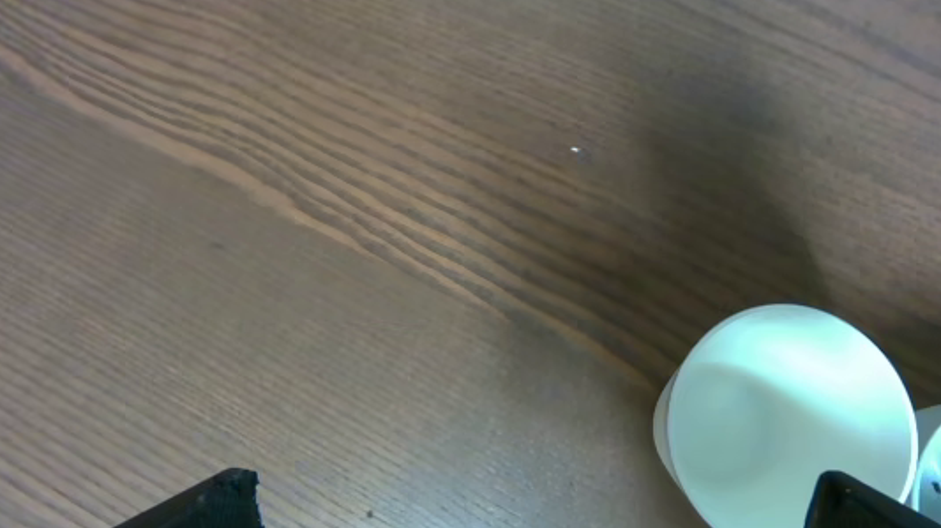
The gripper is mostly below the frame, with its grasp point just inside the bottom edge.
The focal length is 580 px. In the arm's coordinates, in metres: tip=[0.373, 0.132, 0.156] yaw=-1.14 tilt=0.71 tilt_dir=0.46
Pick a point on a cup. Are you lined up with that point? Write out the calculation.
Cup: pixel (786, 428)
Spot straight below the gripper: (529, 466)
Gap right in the picture ≈ 0.113 m
Gap up in the picture ≈ 0.018 m
Picture right, in the arm's axes = (cos(yaw), sin(yaw)) = (cos(-1.14), sin(-1.14)) = (0.418, -0.909)
Picture up, in the arm's axes = (-sin(yaw), cos(yaw)) = (0.909, 0.418)
Move = gap right × picture right + gap up × picture up = 0.113 × (0.418, -0.909) + 0.018 × (0.909, 0.418) = (0.064, -0.095) m
Goal = tip + move = (0.373, 0.132) + (0.064, -0.095) = (0.437, 0.037) m
Distance to move = √(0.064² + (-0.095)²) = 0.115 m
Lined up (within 0.02 m)? 0.115 ≥ 0.02, so no
